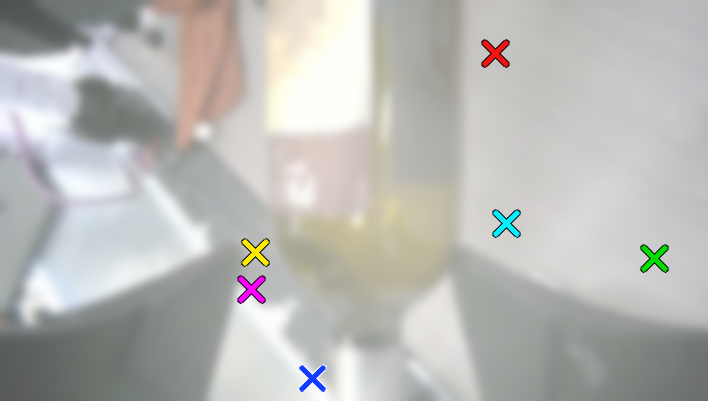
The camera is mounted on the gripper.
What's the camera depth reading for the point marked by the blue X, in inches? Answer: 17.7 inches.
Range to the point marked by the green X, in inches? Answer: 12.1 inches.
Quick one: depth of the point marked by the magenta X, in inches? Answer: 19.7 inches.
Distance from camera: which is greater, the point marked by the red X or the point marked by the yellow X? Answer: The point marked by the yellow X.
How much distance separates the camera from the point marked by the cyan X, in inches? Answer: 14.3 inches.
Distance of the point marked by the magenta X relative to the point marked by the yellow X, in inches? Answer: 2.0 inches.
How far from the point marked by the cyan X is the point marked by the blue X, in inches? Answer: 11.7 inches.
